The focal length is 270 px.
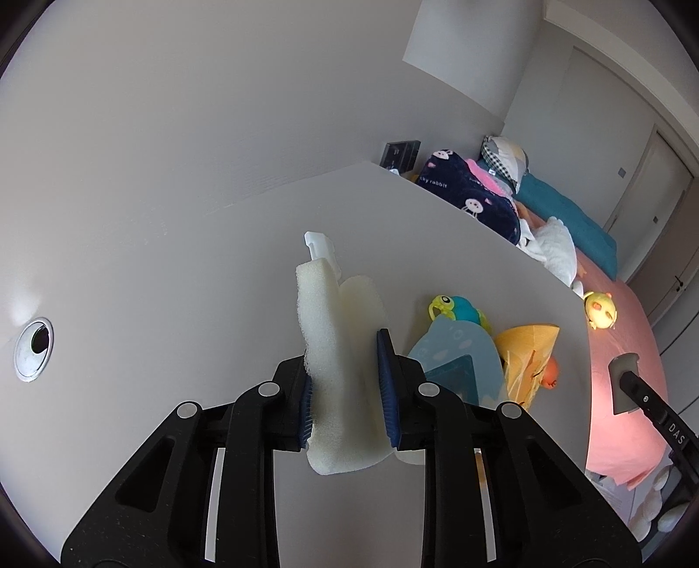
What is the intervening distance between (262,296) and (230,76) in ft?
0.696

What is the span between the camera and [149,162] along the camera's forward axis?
174 millimetres

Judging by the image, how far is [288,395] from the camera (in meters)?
0.078

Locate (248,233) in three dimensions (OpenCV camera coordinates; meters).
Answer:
(-0.106, -0.046, 0.262)

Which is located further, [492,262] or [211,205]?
[492,262]

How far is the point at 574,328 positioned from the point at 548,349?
254 millimetres

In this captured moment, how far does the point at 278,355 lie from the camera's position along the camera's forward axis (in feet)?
0.590

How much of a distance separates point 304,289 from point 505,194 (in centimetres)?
71.3

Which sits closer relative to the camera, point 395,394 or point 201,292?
point 395,394

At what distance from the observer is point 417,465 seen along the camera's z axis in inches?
5.61

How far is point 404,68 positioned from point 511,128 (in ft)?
8.573

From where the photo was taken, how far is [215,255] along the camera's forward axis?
0.230m

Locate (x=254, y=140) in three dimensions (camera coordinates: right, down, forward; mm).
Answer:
(-109, -156, 262)

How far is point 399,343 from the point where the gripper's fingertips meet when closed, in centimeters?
9.3

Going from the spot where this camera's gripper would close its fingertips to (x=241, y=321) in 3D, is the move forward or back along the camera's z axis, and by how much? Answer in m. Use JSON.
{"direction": "forward", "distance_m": 0.061}

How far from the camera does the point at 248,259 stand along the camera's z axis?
0.238 metres

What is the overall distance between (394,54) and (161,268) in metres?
0.456

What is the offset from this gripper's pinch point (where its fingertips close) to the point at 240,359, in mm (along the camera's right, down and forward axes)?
(-76, 21, 39)

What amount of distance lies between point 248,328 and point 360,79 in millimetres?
367

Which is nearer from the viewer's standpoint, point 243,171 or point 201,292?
point 201,292

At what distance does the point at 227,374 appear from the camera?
15.9 cm

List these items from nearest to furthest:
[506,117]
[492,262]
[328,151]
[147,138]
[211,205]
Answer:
[147,138] < [211,205] < [492,262] < [328,151] < [506,117]

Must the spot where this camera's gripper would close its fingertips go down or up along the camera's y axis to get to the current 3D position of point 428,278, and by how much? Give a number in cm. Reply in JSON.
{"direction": "up", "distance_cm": 3.5}

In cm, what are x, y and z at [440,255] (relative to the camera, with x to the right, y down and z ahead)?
(10.9, -2.8, 31.8)

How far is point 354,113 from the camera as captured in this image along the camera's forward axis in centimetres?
36.5

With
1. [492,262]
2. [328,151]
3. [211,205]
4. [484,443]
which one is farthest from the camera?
[328,151]

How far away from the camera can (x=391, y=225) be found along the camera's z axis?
0.339 m
